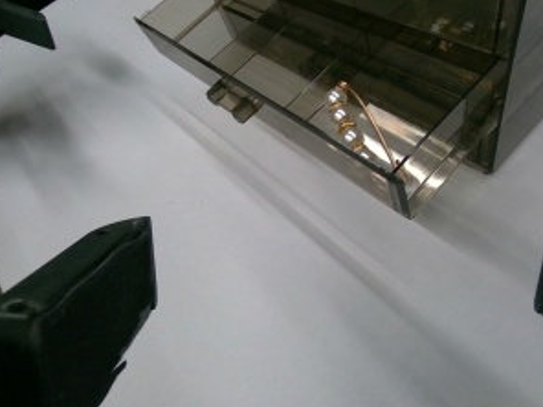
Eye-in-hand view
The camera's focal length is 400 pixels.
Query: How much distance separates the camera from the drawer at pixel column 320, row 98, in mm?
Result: 264
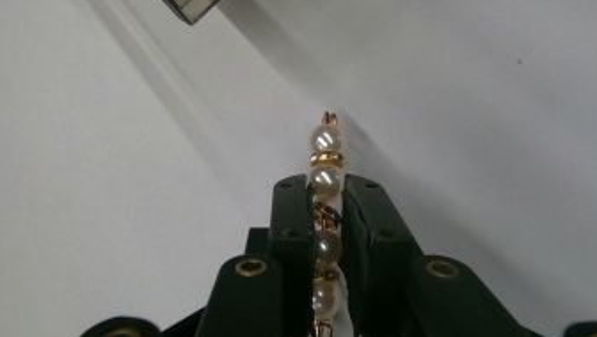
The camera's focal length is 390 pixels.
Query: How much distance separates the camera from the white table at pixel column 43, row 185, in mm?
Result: 154
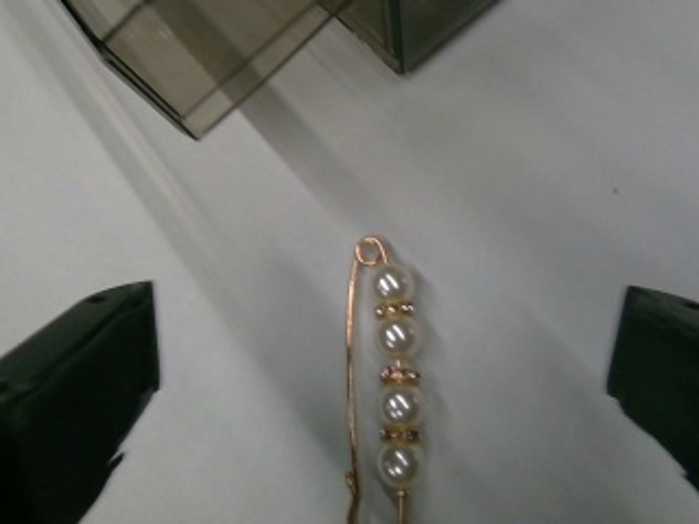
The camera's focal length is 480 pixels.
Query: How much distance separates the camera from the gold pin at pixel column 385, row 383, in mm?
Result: 118
